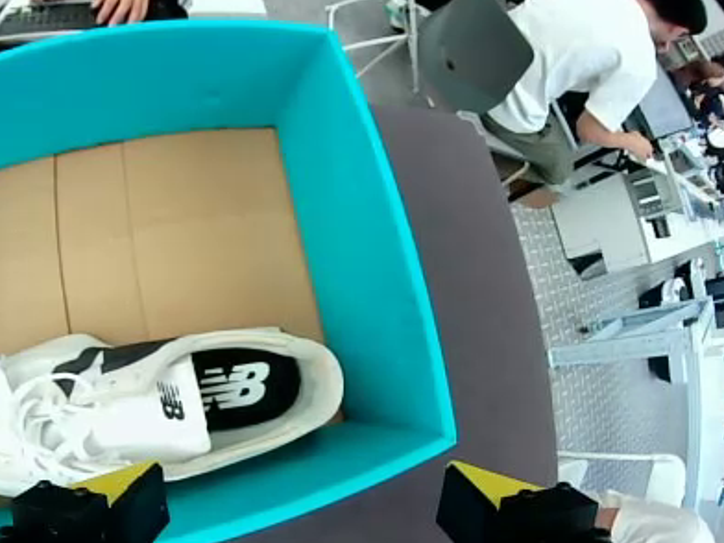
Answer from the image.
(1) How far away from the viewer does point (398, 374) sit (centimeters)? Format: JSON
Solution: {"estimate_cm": 24.8}
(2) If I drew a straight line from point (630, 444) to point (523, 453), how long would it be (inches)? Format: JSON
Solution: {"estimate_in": 98.7}
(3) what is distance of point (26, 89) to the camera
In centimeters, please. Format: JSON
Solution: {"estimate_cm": 16.9}
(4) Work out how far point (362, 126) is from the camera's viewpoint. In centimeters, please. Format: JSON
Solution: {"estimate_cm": 24.1}
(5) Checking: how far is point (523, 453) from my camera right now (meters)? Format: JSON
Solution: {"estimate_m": 0.428}
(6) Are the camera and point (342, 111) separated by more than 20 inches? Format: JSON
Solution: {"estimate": false}
